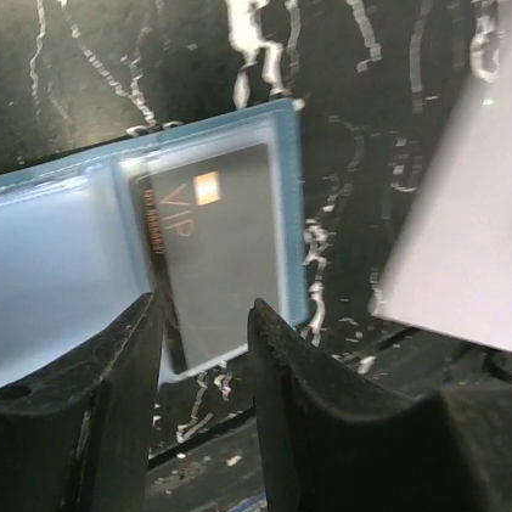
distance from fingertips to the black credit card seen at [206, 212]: 1.5 in
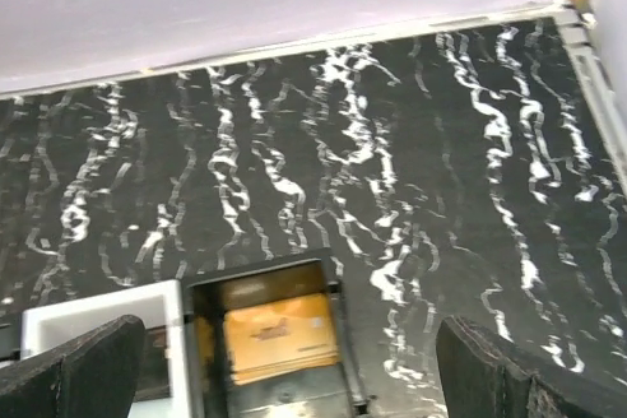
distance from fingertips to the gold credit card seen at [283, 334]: 11.2 in
